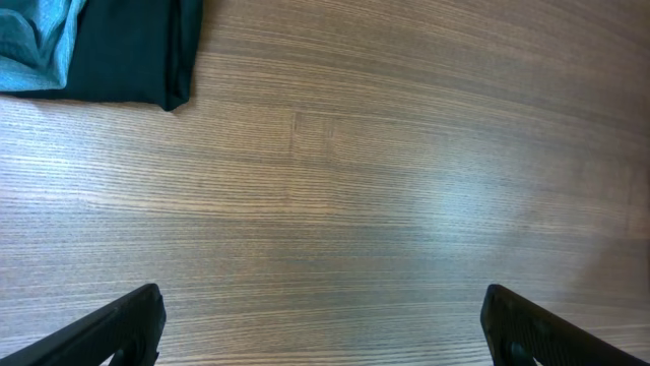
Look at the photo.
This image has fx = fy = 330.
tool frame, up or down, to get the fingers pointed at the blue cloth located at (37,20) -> up
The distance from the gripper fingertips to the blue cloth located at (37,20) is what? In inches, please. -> approx. 10.7 inches
